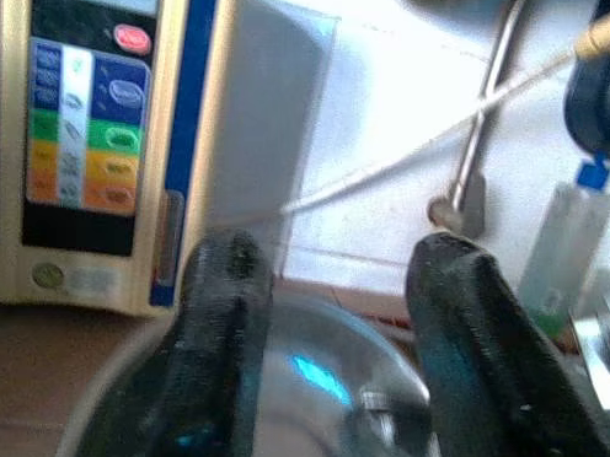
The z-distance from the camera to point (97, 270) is 34cm.
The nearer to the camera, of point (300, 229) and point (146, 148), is point (146, 148).
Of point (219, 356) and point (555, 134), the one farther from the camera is point (555, 134).
